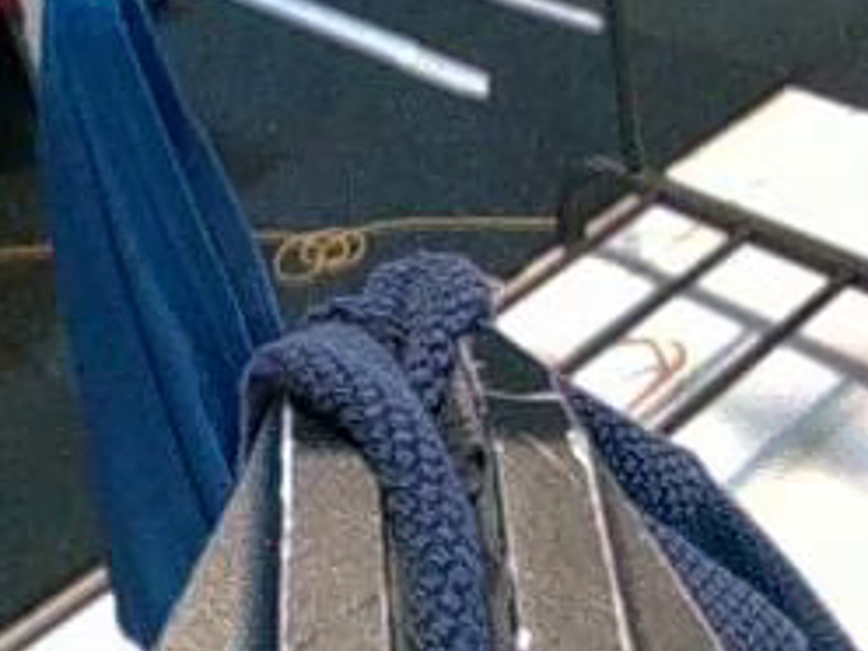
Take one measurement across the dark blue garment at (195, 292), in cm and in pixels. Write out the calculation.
Physical size ≈ 10.8 cm
Edges: (65, 315), (269, 279)
Size in the image = sqrt((269 - 65)^2 + (315 - 279)^2) = 207 px
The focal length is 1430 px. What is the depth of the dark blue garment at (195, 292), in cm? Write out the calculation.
Depth = focal length * physical size / size in the image = 1430 * 10.8 / 207 = 74.6 cm
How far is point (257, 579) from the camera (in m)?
0.078
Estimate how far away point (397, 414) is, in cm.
8.1
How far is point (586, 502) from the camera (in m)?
0.079
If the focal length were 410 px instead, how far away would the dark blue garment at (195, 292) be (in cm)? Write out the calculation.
Depth = focal length * physical size / size in the image = 410 * 10.8 / 207 = 21.4 cm
